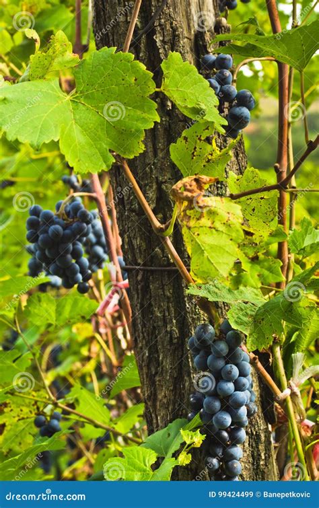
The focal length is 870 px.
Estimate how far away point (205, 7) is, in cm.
84.1
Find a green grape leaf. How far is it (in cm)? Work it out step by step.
Location: (208, 229)
Edges: (193, 177), (223, 276)
Size in the image = sqrt((223 - 193)^2 + (276 - 177)^2) = 103 px
Real size: about 8.0 cm
Depth = focal length * real size / size in the image = 870 * 8.0 / 103 = 67.6 cm
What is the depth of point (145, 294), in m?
0.833
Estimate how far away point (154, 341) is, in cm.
82.8
